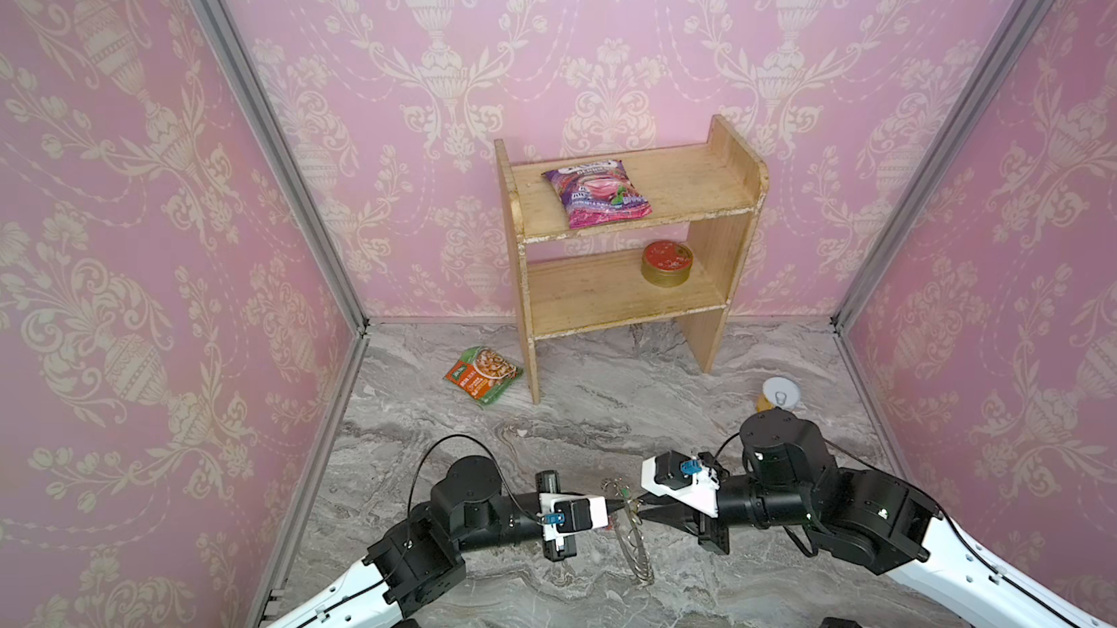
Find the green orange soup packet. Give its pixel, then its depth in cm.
(483, 374), 111.1 cm
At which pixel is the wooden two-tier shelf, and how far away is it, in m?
(580, 297), 0.985 m
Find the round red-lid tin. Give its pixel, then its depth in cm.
(664, 263), 98.6 cm
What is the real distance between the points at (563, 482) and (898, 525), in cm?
60.6
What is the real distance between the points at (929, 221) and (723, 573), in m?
0.787
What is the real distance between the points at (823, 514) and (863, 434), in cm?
64.6
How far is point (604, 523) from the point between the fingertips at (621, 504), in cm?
11.1
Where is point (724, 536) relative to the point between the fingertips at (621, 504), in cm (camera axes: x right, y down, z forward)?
11.2, 2.2, -5.5
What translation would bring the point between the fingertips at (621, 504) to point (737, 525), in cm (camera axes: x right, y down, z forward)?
11.8, 0.1, -8.1
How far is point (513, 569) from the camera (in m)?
0.855
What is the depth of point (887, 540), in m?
0.433
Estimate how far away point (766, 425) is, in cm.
49.7
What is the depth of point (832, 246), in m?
1.113
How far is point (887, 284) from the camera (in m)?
1.117
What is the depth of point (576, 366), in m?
1.148
